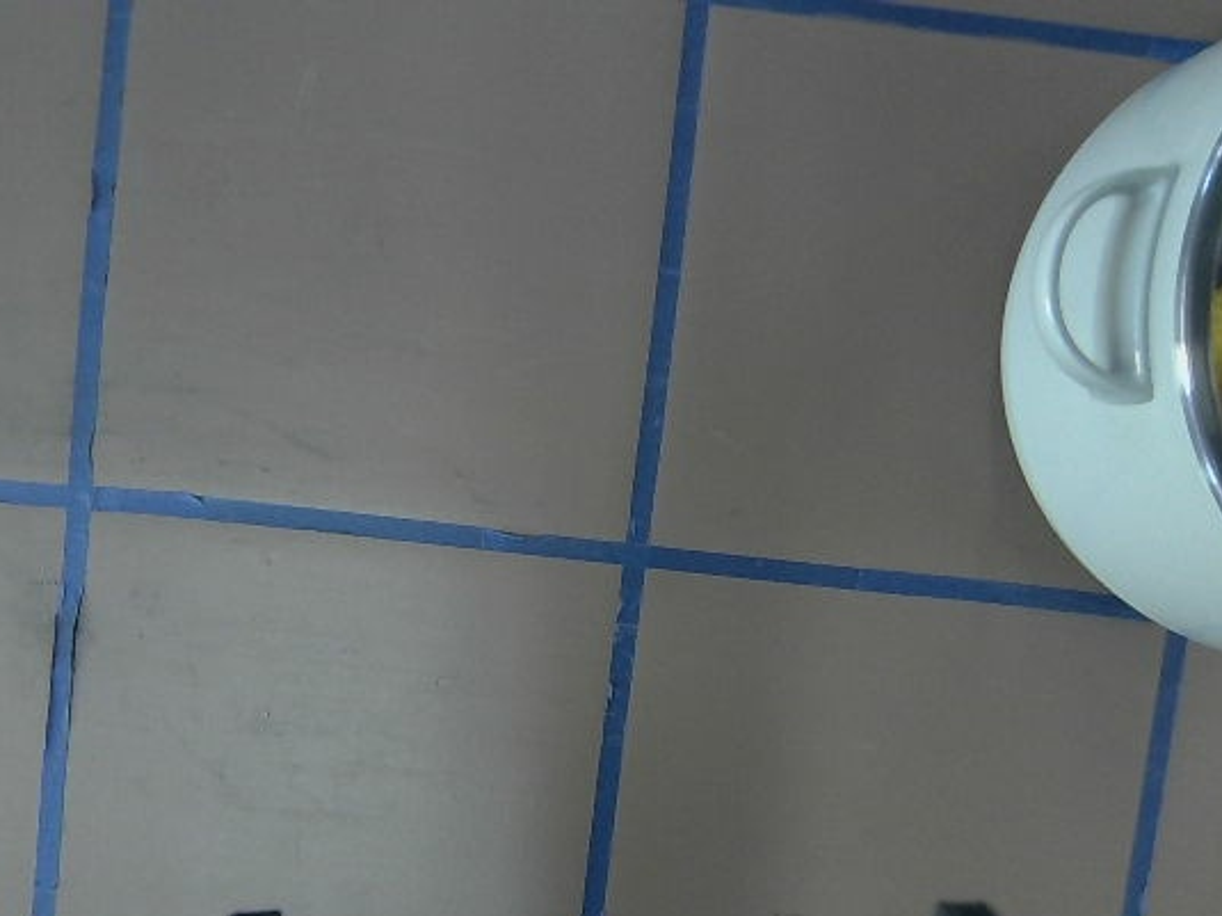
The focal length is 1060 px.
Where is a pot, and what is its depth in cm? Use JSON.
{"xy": [1122, 394], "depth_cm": 33.3}
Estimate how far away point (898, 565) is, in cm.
45.7
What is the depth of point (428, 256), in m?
0.445
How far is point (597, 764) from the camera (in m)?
0.462
